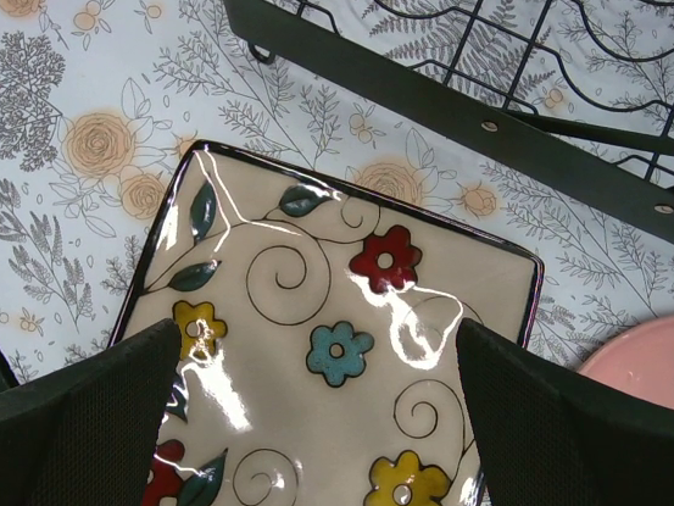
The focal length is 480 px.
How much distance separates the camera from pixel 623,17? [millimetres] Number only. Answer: 309
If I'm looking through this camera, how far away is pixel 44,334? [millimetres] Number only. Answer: 263
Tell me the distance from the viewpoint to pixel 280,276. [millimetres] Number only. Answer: 267
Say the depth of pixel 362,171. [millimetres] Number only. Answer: 287
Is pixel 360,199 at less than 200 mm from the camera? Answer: no
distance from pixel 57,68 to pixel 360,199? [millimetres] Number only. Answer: 197
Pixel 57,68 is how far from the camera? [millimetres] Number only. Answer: 282
